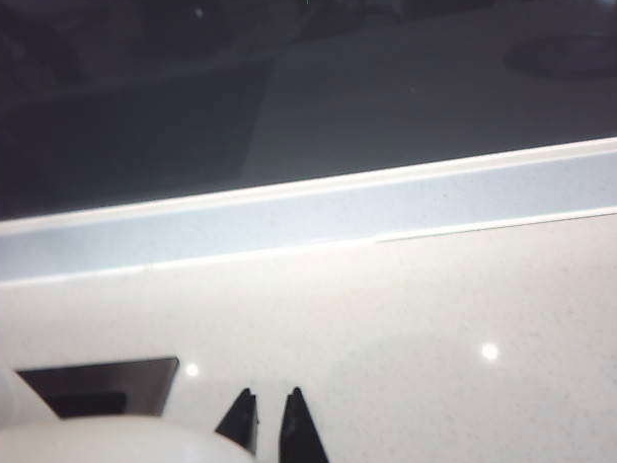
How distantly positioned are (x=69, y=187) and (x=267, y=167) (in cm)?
15.9

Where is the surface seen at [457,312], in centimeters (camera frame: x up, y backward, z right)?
(-5.2, -29.2, 9.5)

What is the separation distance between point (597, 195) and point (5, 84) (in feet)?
1.393

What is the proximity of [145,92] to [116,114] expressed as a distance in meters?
0.029

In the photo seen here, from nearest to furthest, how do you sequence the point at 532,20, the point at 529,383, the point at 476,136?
1. the point at 529,383
2. the point at 532,20
3. the point at 476,136

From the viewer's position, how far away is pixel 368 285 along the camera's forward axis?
328 millimetres

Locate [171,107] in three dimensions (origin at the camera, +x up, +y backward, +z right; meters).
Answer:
(0.086, -0.325, -0.096)

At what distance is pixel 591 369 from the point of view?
0.798ft

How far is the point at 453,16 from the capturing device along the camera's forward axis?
28.3 cm

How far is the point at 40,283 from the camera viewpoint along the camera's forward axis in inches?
15.91

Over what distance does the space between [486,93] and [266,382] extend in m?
0.235

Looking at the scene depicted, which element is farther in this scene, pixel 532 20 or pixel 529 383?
pixel 532 20

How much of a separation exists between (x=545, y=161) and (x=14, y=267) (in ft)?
1.412

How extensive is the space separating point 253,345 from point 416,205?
0.156 metres

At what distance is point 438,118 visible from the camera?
1.051ft

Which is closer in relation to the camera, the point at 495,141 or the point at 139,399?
the point at 139,399

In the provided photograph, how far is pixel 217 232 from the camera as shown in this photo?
14.36 inches

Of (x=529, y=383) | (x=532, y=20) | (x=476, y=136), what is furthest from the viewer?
(x=476, y=136)

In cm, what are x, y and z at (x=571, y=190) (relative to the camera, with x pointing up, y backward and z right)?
(2.9, -33.2, 19.1)

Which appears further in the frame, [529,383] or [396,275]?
[396,275]

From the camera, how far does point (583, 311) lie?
0.275m

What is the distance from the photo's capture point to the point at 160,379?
0.942ft

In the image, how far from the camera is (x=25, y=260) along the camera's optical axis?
1.289 feet
